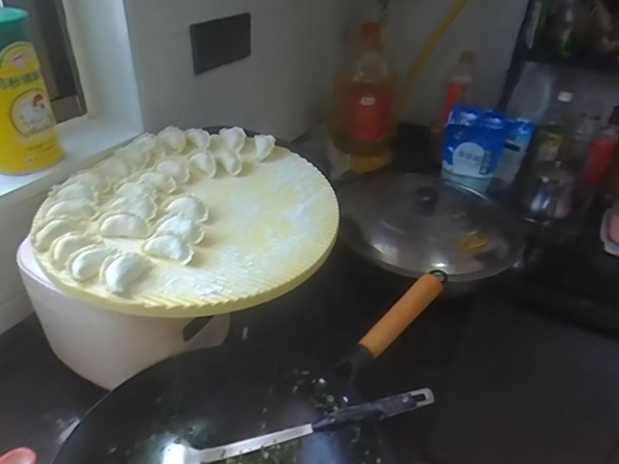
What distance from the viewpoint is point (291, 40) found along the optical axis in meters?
1.253

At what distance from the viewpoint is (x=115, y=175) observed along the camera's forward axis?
2.272 ft

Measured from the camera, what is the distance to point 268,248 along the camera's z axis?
23.78 inches

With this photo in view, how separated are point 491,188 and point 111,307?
2.743 ft

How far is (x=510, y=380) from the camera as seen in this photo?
1.041 m

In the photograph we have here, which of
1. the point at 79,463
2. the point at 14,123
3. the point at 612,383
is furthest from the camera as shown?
the point at 612,383

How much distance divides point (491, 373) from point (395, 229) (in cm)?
48.3

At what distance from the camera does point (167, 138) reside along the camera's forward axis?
2.493 ft

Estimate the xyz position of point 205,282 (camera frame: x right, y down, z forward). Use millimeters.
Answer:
(-118, 58, 539)

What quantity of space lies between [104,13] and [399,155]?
0.779 metres

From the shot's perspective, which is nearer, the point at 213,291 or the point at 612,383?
the point at 213,291

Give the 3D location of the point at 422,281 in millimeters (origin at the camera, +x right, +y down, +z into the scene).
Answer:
(154, 68, 650)

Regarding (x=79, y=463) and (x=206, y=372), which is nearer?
(x=79, y=463)

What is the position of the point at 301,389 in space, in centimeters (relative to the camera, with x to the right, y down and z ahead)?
(-1.0, 19.9, 59.7)

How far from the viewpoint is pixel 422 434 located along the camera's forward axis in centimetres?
124.3

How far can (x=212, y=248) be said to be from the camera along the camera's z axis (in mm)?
591

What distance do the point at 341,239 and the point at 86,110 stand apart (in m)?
0.503

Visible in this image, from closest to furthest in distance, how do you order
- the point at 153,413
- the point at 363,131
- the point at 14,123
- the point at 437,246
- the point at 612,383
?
the point at 153,413
the point at 14,123
the point at 437,246
the point at 612,383
the point at 363,131

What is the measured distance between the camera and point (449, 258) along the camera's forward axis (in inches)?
30.36

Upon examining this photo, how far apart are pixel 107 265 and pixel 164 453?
215 mm

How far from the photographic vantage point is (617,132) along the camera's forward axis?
3.669 ft

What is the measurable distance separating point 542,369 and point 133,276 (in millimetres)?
848

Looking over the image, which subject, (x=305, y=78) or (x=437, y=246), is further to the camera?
(x=305, y=78)
